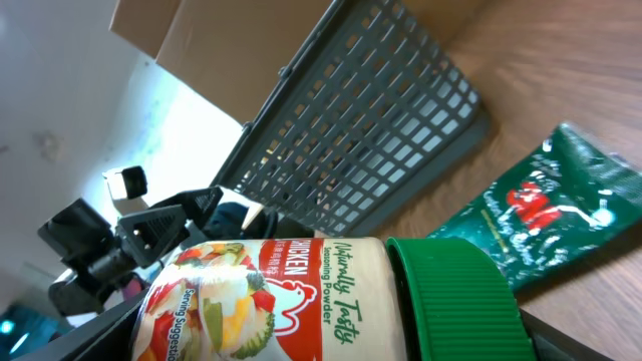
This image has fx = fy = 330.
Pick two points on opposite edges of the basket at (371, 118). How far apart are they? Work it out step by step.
Actual size: about 33.8 cm
Edges: (293, 218), (431, 39)
Apparent size = sqrt((431 - 293)^2 + (218 - 39)^2) = 226 px
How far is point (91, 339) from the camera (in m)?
0.063
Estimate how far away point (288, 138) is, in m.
0.467
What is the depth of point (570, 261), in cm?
25.6
